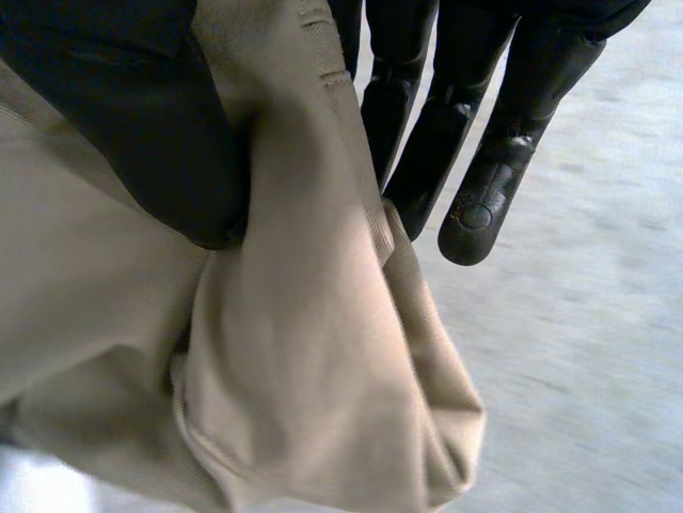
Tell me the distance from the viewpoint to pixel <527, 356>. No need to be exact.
0.43 meters

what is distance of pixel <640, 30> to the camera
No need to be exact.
0.53 meters

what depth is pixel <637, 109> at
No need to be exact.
0.51 meters

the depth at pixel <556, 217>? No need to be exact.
0.47 meters

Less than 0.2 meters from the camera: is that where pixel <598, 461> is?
No

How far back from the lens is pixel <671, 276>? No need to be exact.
0.45 meters

